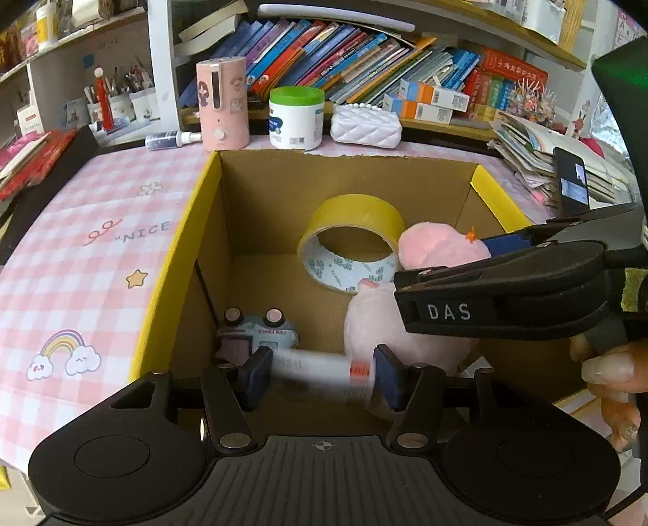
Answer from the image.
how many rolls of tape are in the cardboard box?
One roll
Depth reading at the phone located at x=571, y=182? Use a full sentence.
From where the picture was taken, the phone located at x=571, y=182 is about 36.8 cm away.
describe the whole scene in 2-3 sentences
A gripper is working over an open cardboard box with yellow edges that holds a tape roll, a pink plush toy and a few small items. The box sits on a pink and white checkered tablecloth with rainbow and star prints. Behind it are shelves with rows of books, a pink cylindrical device, a green-lidded tub and a white quilted pouch.
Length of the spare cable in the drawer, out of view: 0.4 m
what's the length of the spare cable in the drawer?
The spare cable is 0.4 m long.
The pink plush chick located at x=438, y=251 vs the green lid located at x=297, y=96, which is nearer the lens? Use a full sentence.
Between the pink plush chick located at x=438, y=251 and the green lid located at x=297, y=96, the one more in the foreground is the pink plush chick.
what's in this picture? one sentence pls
A black gripper reaches into an open cardboard box holding a few items, on a table with a pink checkered cloth and shelves of books behind it.
